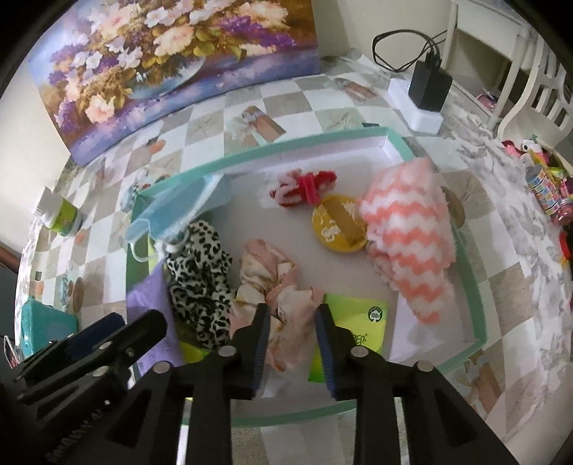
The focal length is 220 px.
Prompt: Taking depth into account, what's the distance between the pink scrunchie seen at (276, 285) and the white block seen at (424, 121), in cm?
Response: Around 28.6 centimeters.

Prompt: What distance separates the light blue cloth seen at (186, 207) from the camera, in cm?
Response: The depth is 17.1 centimeters.

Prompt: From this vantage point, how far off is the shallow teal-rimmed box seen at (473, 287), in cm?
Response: 13.5 centimeters from the camera.

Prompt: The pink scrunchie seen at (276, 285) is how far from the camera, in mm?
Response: I'd estimate 153 millimeters.

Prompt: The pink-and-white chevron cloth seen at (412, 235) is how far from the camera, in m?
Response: Roughly 0.119 meters from the viewpoint.

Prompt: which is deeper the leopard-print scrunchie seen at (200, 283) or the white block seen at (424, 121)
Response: I'd go with the white block.

